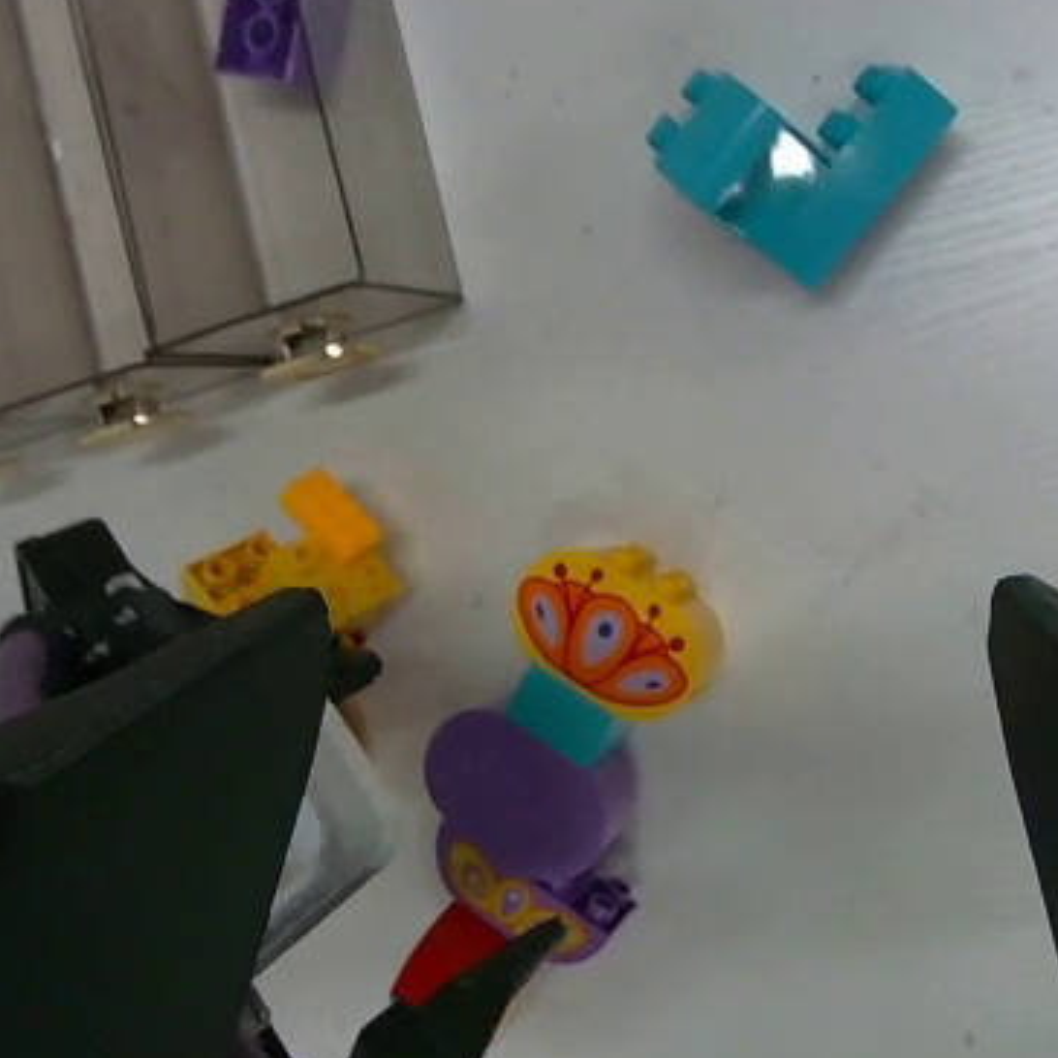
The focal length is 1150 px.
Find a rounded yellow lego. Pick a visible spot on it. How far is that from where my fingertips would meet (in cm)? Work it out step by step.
Where the fingertips would meet: pixel (657, 605), depth ~ 14.9 cm
Rounded yellow lego: pixel (623, 629), depth ~ 34.4 cm
Ahead = object depth - fingertip depth = 34.4 - 14.9 = 19.5 cm
Right of the fingertips ~ -1.7 cm
Down from the fingertips ~ 3.2 cm
Distance = sqrt(ahead**2 + right**2 + down**2) = sqrt(19.5**2 + (-1.7)**2 + 3.2**2) = 19.8 cm
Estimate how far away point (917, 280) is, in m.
0.345
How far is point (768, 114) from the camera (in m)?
0.299
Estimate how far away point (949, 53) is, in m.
0.338
